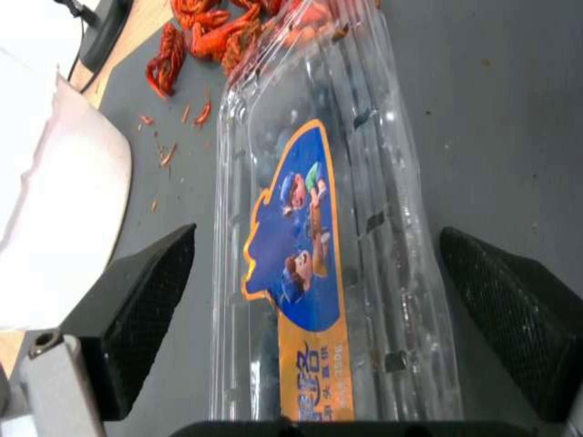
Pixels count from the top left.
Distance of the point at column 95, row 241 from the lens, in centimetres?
Its depth is about 29.0 centimetres.
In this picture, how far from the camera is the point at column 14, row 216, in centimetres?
Around 23.4 centimetres.
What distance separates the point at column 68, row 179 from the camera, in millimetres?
The camera is 267 millimetres from the point at column 68, row 179.
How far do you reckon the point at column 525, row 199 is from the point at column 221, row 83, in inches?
9.3 inches
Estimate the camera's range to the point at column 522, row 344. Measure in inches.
About 3.1 inches.
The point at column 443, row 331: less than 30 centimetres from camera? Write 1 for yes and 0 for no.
1
